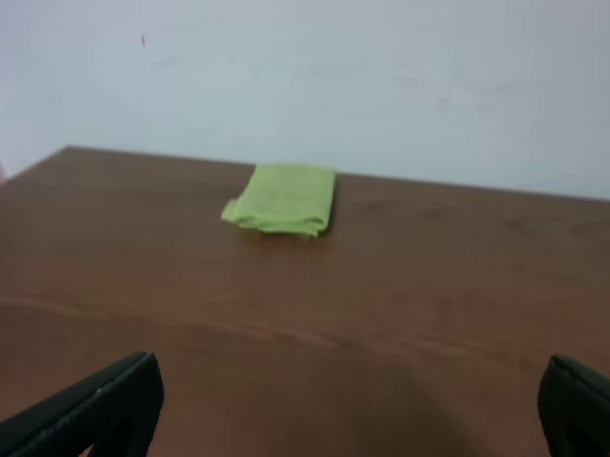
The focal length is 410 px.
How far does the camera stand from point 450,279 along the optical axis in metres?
0.446

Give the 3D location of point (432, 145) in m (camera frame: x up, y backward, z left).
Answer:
(0.131, -0.631, -0.201)

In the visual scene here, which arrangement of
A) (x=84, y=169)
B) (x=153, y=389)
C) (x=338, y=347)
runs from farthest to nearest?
(x=84, y=169) → (x=338, y=347) → (x=153, y=389)

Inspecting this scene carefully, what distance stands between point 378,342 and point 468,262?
17.0cm

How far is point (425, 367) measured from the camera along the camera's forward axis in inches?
13.86

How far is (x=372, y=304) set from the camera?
1.371ft

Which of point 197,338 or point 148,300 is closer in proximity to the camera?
point 197,338

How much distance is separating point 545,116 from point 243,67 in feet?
1.504

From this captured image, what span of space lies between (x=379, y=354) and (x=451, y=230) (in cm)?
23.5

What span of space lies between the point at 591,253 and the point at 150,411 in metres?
0.553

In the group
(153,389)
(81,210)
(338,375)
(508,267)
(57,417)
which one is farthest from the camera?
(81,210)

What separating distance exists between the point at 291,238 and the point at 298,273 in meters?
0.069

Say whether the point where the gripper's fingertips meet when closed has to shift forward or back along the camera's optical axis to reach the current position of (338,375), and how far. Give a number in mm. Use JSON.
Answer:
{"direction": "forward", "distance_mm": 253}

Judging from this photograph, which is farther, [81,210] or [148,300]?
[81,210]

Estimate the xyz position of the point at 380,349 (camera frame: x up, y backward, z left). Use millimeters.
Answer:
(-110, -370, -69)

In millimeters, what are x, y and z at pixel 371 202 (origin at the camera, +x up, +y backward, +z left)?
(37, -589, -97)

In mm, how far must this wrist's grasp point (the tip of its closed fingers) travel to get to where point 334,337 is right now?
298

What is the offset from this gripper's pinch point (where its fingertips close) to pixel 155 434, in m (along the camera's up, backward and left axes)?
(-0.117, -0.217, 0.117)

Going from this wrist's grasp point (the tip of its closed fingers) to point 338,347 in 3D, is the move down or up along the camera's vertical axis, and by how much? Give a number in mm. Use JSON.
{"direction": "down", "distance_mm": 74}

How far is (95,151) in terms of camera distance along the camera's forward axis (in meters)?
0.733

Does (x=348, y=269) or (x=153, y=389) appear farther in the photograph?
(x=348, y=269)

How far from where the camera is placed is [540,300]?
41.6 cm

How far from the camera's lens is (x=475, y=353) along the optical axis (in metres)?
0.362

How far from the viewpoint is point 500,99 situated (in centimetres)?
57.7

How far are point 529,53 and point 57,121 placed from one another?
2.535 feet

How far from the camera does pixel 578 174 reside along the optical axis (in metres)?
0.600

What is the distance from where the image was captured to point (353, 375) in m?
0.347
